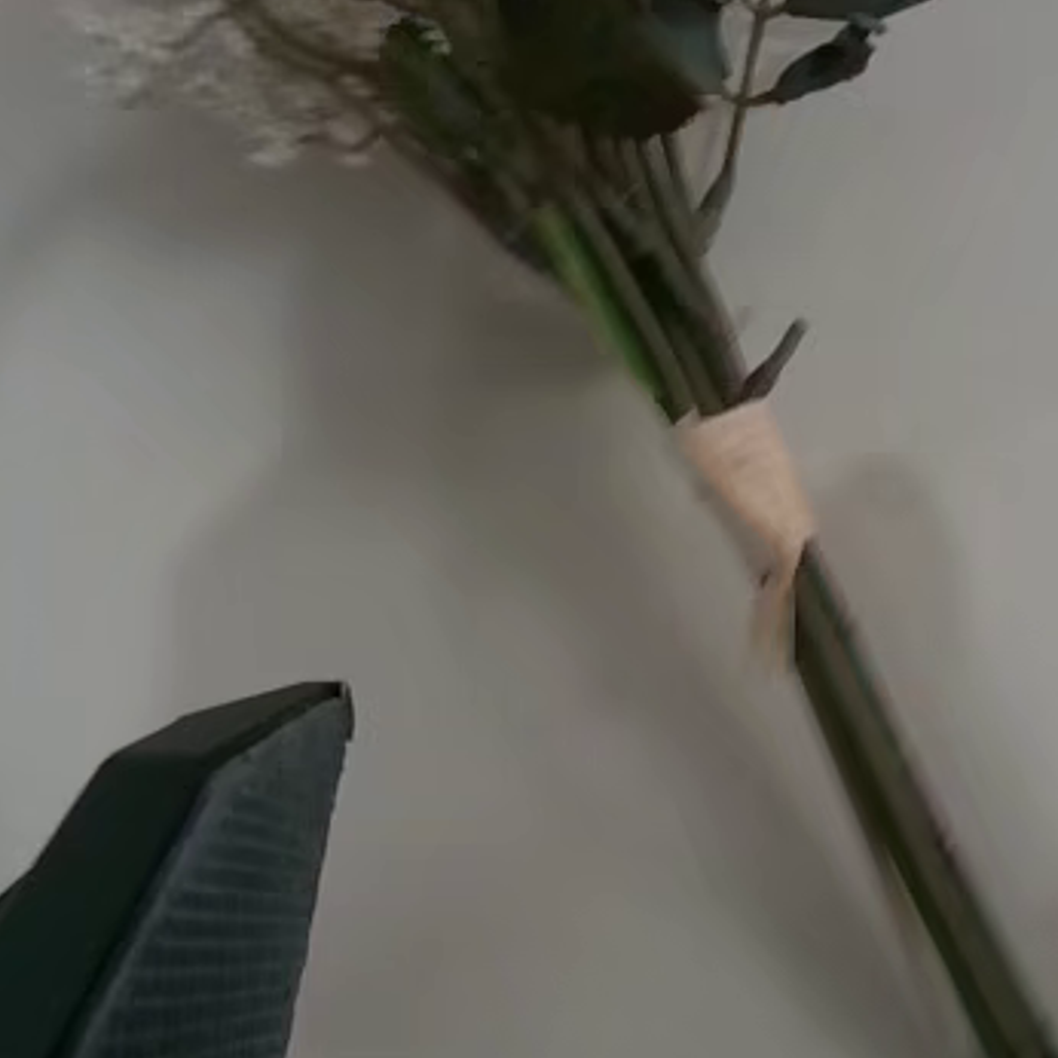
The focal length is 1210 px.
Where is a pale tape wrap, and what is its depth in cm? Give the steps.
Pixel: (753, 496)
Opposite edges: (735, 541), (812, 511)
Span in pixels = √((812 - 735)² + (541 - 511)²) = 83 px
Real span ≈ 1.0 cm
Distance from the camera = focal length × real span / span in pixels = 1210 × 1.0 / 83 = 14.6 cm
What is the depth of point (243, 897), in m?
0.077
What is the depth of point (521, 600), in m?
0.174
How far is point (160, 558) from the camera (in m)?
0.183
